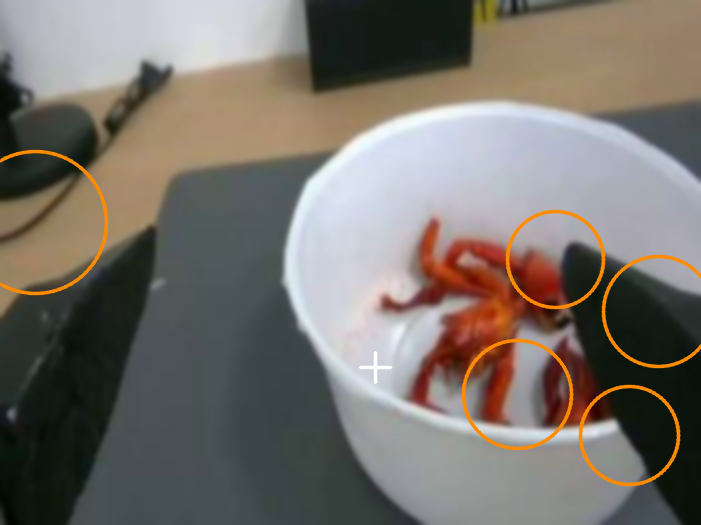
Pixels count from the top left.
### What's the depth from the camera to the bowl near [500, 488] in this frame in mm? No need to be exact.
240 millimeters

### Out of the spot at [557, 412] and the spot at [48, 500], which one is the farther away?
The spot at [557, 412]

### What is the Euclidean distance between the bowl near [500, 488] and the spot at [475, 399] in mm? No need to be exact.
89 millimeters

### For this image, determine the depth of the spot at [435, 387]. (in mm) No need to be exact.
336 millimeters

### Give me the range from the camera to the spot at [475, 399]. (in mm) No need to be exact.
327 millimeters

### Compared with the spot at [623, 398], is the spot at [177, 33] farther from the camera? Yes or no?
Yes

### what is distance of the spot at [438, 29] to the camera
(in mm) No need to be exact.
639 millimeters

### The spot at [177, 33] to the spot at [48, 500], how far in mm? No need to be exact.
720 millimeters

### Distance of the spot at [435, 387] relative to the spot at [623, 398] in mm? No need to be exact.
232 millimeters

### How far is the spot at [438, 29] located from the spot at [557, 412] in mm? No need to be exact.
423 millimeters

